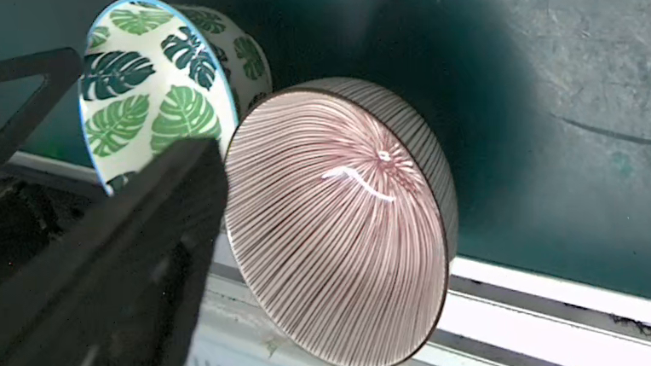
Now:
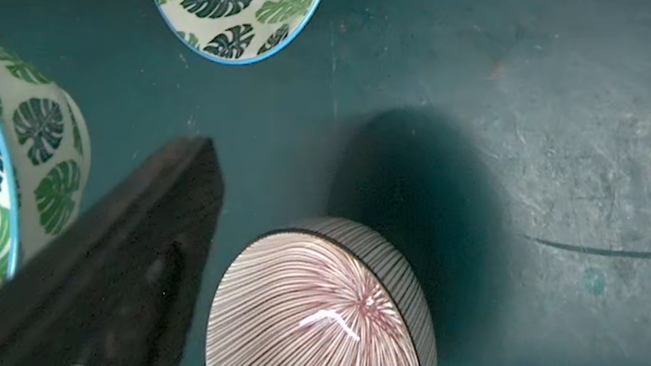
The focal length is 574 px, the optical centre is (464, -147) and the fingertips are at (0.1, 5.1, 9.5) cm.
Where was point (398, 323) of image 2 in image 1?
[418, 182]
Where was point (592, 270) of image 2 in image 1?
[620, 155]
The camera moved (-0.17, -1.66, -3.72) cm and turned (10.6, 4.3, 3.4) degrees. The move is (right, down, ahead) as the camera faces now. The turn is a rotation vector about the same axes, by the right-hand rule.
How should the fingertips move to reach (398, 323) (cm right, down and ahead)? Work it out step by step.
In image 1: (418, 182)
Lens distortion: small, but non-square pixels can throw off triangulation
Depth by eye ≈ 23.9 cm
Right of the camera ≈ -2.8 cm
Down from the camera ≈ 18.3 cm
From the fingertips = (right, down, depth) − fingertips = (-2.8, 18.3, 23.9) − (0.1, 5.1, 9.5) = (-2.9, 13.2, 14.4) cm
Would closing now pinch that exact spot? no
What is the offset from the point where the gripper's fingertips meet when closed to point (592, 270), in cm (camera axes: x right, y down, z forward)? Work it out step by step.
In image 1: (620, 155)
Lens distortion: small, but non-square pixels can throw off triangulation
Depth by eye ≈ 26.4 cm
Right of the camera ≈ 5.9 cm
Down from the camera ≈ 17.9 cm
From the fingertips = (right, down, depth) − fingertips = (5.9, 17.9, 26.4) − (0.1, 5.1, 9.5) = (5.8, 12.8, 16.9) cm
Would closing now pinch that exact spot? no
